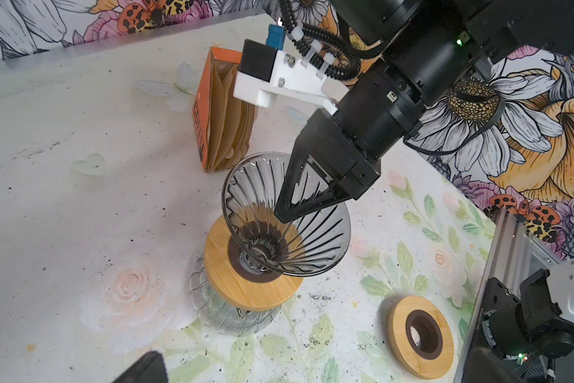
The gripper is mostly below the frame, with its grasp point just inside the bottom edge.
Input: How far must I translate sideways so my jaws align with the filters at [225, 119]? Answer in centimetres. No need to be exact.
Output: 12 cm left
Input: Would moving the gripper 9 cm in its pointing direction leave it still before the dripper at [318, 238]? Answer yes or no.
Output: yes
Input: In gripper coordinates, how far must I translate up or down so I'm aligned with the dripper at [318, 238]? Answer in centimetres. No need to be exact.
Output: 8 cm down
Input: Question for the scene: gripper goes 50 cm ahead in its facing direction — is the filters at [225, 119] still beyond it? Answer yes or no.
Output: no
